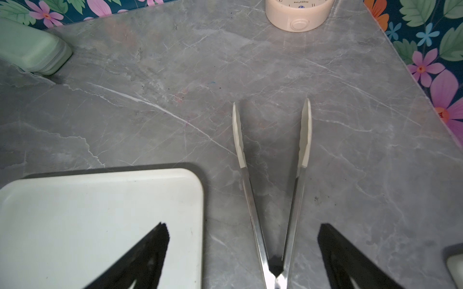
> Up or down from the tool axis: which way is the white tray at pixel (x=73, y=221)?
down
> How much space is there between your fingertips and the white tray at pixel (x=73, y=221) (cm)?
26.4
